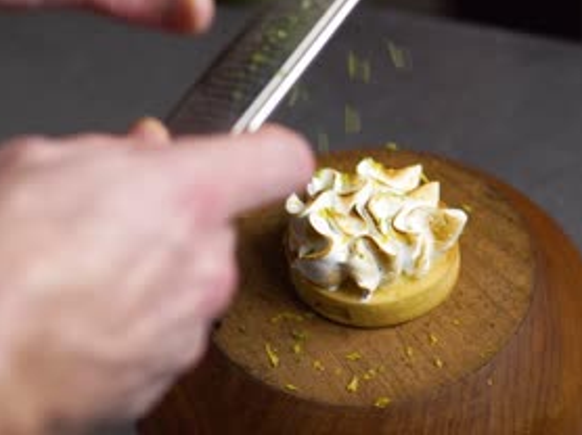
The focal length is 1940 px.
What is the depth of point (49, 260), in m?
0.557
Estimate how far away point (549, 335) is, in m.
0.701
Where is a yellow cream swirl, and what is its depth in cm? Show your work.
Location: (369, 226)
Endpoints: (287, 237), (465, 216)
Apparent size = sqrt((465 - 287)^2 + (237 - 216)^2) = 179 px
True size ≈ 6.5 cm
Depth = focal length * true size / apparent size = 1940 * 6.5 / 179 = 70.4 cm
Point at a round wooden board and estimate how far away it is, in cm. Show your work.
Location: (398, 346)
Endpoints: (218, 346), (532, 270)
Apparent size = sqrt((532 - 218)^2 + (346 - 270)^2) = 323 px
True size ≈ 11.6 cm
Depth = focal length * true size / apparent size = 1940 * 11.6 / 323 = 69.7 cm
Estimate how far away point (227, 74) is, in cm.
68.9
